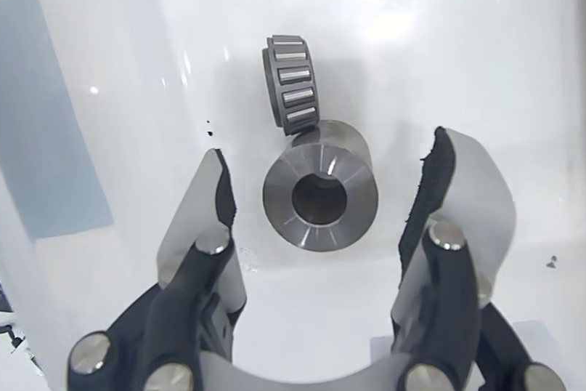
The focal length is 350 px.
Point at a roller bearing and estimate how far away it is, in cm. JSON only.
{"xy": [290, 92], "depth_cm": 11.7}
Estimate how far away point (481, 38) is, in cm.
13.9
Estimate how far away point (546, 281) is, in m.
0.161
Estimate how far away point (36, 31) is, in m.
0.159
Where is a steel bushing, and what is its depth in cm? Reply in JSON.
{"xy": [319, 197], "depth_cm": 11.7}
